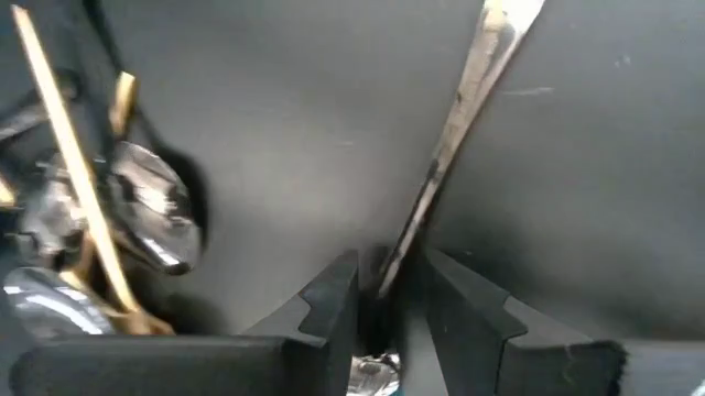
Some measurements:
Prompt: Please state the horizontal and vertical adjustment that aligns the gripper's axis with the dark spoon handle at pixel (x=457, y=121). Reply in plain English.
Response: To line the gripper up with the dark spoon handle at pixel (x=457, y=121) in its own frame, it should move 2 centimeters to the right and 4 centimeters up.

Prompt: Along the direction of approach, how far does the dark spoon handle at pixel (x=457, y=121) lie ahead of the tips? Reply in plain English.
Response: The dark spoon handle at pixel (x=457, y=121) lies ahead of the gripper tips, along the gripper axis, by 2 centimeters.

